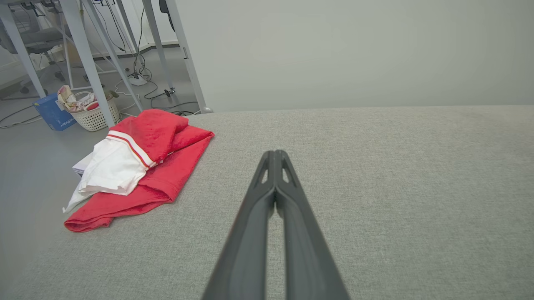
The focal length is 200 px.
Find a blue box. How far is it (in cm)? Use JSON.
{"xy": [52, 112], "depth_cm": 115.0}
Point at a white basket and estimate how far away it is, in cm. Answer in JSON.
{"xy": [94, 116], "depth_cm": 112.8}
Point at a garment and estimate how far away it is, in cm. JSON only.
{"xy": [167, 179], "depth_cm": 29.0}
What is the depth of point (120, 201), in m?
0.277
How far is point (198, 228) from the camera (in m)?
0.239
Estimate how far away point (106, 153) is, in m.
0.328
